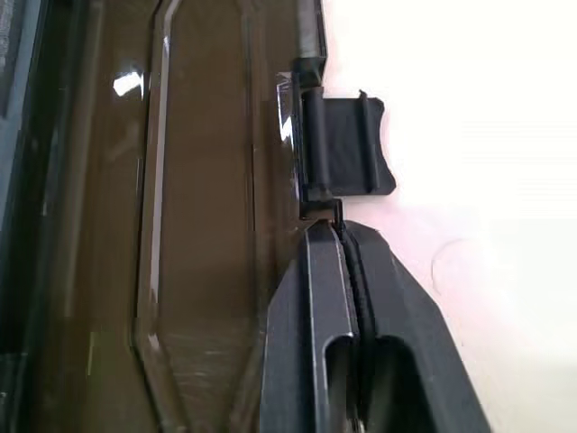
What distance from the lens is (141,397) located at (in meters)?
0.09

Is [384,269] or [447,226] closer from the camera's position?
[384,269]

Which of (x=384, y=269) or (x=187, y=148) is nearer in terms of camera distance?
(x=384, y=269)

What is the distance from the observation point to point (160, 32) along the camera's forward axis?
0.12m

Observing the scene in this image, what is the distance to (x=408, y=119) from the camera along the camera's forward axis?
0.12 meters

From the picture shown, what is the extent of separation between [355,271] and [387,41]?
9.4cm

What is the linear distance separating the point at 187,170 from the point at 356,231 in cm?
5.6

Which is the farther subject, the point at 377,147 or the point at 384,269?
the point at 377,147

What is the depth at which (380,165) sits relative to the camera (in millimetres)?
107

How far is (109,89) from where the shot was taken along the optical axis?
4.50 inches

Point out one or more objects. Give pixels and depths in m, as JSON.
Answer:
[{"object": "black latch", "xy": [346, 145], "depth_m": 0.107}]

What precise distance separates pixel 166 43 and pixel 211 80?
2.3 cm

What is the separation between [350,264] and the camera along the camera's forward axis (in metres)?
0.07

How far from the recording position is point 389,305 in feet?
0.20

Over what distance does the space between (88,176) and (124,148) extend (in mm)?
13

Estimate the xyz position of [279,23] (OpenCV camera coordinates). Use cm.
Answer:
(-0.1, -6.8, 12.4)

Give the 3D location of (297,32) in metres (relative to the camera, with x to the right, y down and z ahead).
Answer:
(0.004, -0.064, 0.122)

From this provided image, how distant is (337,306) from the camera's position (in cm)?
6.3
